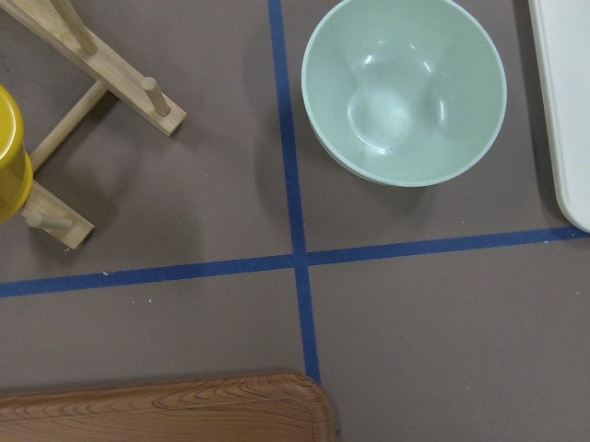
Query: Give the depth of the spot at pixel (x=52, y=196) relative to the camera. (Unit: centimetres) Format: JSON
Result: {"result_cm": 28}
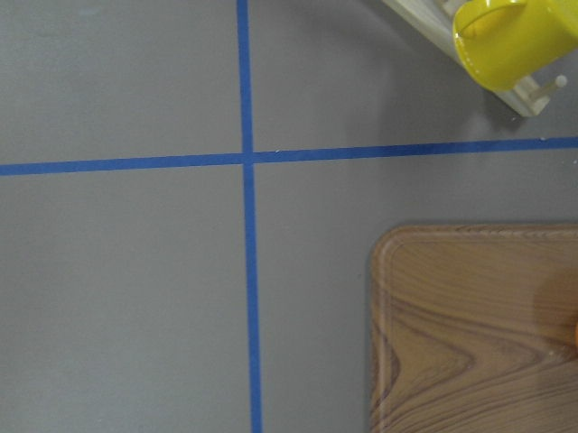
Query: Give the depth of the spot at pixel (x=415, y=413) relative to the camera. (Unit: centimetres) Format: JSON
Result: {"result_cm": 36}
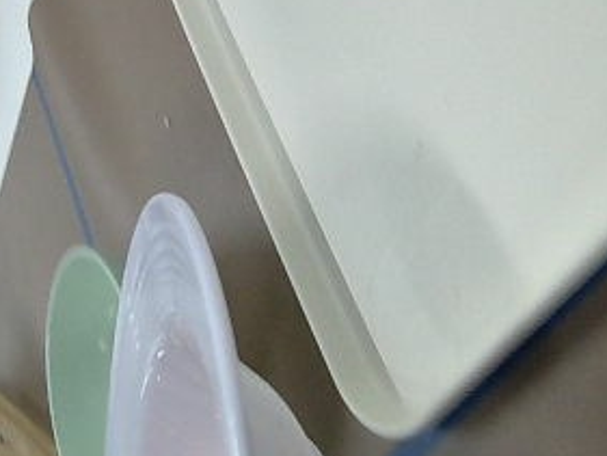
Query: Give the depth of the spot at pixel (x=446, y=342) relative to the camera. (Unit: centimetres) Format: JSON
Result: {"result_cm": 33}
